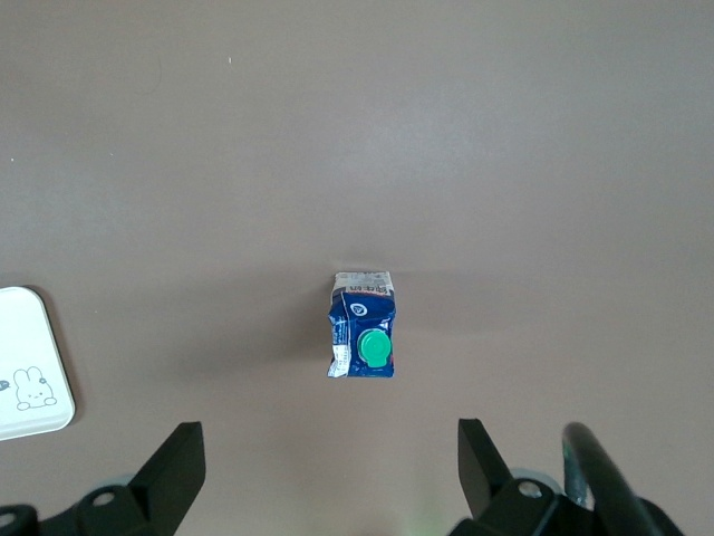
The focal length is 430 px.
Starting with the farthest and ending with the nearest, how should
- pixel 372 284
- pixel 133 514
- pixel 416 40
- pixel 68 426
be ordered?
pixel 68 426
pixel 416 40
pixel 372 284
pixel 133 514

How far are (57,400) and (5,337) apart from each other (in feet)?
0.380

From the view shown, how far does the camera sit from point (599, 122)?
1.885ft

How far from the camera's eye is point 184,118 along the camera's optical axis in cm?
57.3

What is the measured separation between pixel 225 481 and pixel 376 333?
0.424 metres

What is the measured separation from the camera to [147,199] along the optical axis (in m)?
0.591

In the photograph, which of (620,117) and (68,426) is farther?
(68,426)

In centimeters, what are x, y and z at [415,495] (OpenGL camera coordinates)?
(8.7, -35.0, -66.6)

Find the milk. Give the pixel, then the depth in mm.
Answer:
(363,341), 415 mm

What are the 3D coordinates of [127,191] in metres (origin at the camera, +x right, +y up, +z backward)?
(-0.318, 0.107, -0.589)

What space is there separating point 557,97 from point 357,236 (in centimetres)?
32.3

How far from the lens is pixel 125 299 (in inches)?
24.15

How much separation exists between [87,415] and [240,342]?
26.3 centimetres

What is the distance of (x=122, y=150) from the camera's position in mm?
580

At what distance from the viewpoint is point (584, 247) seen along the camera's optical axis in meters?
0.602

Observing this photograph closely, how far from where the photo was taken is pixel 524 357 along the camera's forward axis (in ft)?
2.064

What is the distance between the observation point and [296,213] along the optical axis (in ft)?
1.951

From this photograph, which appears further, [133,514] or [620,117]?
[620,117]
